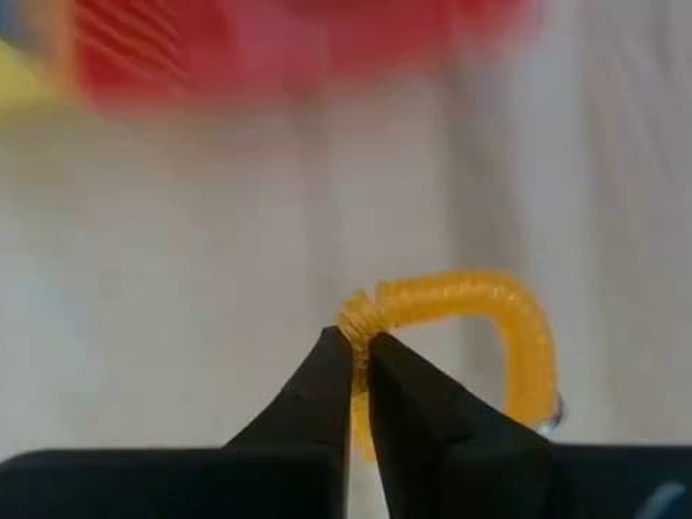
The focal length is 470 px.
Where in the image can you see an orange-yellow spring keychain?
[479,307]

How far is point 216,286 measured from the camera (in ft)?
0.552

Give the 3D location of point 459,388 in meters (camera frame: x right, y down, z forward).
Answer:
(0.018, 0.021, 0.076)

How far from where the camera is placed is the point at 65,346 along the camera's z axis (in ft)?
0.565

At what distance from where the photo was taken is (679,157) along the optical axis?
0.161m

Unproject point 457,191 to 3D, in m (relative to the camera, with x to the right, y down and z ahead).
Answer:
(0.038, -0.023, 0.163)

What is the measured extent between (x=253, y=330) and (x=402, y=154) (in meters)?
0.082

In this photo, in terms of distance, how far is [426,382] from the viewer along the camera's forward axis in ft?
0.256

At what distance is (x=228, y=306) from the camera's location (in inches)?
6.65

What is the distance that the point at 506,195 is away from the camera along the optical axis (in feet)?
0.535

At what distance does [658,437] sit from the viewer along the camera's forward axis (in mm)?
171

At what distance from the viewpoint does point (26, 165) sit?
0.164m

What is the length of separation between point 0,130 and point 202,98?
3.09 inches

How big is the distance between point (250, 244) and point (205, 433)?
75mm

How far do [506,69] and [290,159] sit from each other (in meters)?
0.078
